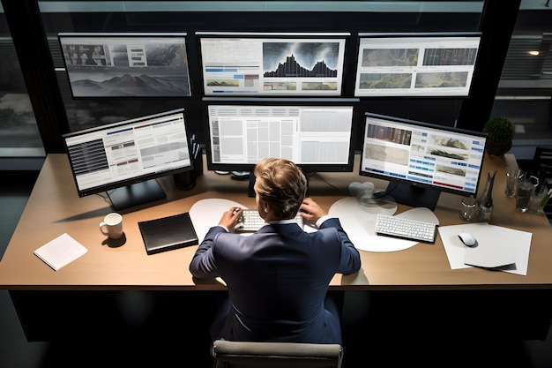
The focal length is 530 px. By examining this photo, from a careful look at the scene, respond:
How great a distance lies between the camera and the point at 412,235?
2422mm

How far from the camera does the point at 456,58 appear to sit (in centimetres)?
282

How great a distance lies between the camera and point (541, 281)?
2223 mm

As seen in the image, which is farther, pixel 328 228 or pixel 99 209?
pixel 99 209

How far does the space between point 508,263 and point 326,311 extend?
807 millimetres

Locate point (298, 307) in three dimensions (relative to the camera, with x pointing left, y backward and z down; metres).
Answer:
(-0.08, -1.85, 0.43)

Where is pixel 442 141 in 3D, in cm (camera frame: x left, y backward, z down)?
(-77, -246, -20)

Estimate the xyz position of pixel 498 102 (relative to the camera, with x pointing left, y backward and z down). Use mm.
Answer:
(-1869, -4461, -681)

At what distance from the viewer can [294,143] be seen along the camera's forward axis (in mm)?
2598

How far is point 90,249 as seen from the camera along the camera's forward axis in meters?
2.37

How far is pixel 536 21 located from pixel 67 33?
3003 millimetres

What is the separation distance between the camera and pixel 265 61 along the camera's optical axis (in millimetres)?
2770

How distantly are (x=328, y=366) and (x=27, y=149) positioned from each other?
3.21 meters

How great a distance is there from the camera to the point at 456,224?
99.7 inches

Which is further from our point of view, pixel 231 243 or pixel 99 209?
pixel 99 209

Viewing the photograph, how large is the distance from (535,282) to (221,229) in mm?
1332

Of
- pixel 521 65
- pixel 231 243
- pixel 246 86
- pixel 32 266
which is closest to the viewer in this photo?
pixel 231 243

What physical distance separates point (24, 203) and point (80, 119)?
100 centimetres

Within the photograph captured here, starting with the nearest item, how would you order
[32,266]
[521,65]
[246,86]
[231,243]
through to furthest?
[231,243] < [32,266] < [246,86] < [521,65]

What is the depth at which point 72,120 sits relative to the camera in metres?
4.34

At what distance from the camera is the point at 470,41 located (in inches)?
109

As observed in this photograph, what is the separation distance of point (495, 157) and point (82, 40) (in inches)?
91.6
